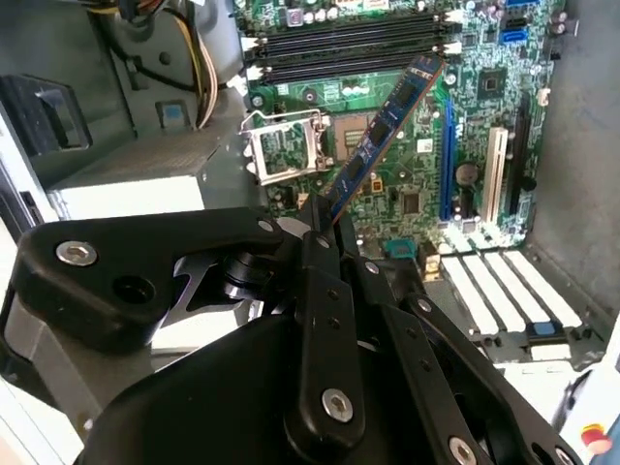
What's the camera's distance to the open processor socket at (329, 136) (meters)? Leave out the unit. 0.328
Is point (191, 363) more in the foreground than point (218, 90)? Yep.
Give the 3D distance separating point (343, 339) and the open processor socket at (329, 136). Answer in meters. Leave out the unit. 0.271
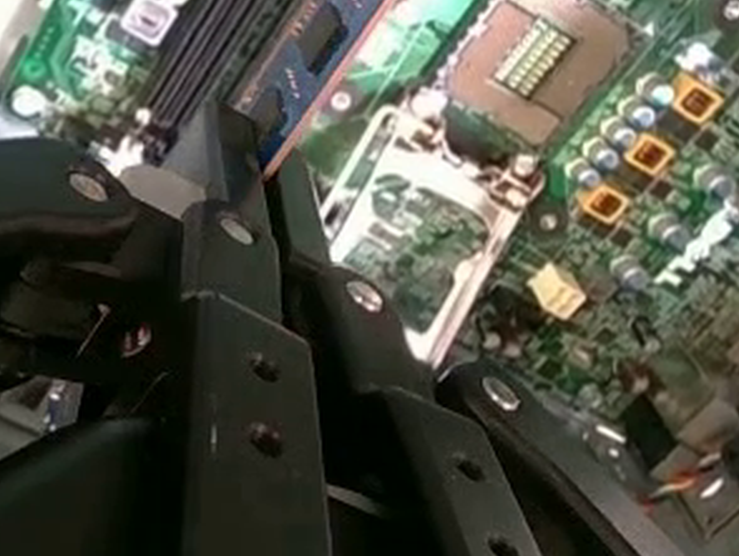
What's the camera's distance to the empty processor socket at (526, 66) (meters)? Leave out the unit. 0.276
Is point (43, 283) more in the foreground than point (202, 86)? Yep.
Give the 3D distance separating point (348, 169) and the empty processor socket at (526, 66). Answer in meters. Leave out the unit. 0.055
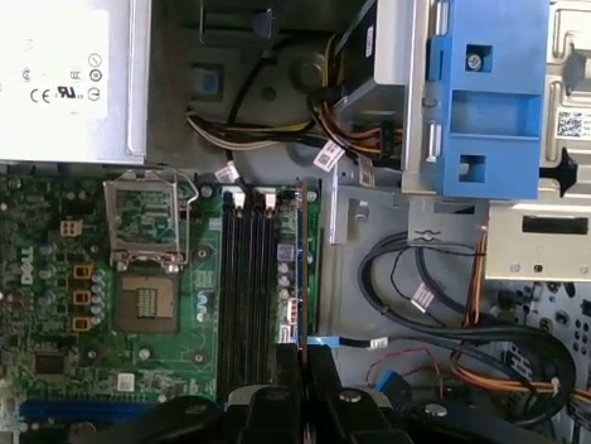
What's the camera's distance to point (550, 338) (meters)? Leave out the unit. 0.313
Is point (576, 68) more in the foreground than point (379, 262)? Yep.
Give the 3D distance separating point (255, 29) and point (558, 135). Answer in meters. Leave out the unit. 0.133
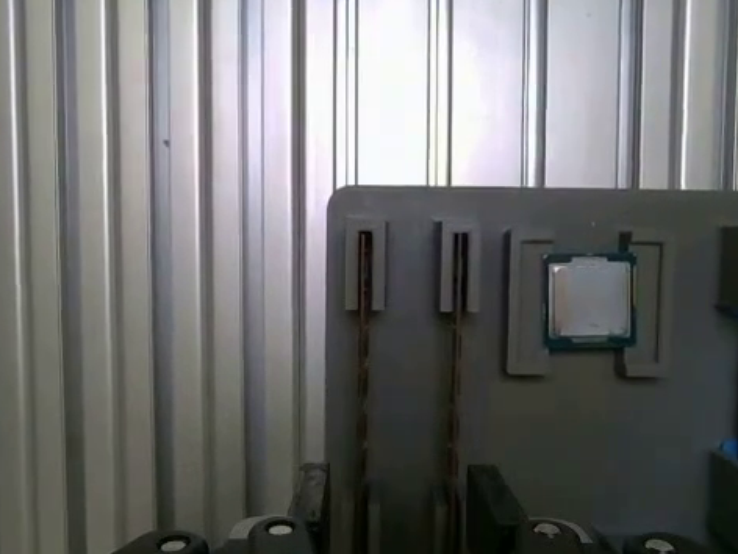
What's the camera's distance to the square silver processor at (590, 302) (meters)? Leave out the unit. 0.241
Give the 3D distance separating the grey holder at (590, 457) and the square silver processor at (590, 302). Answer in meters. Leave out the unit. 0.066
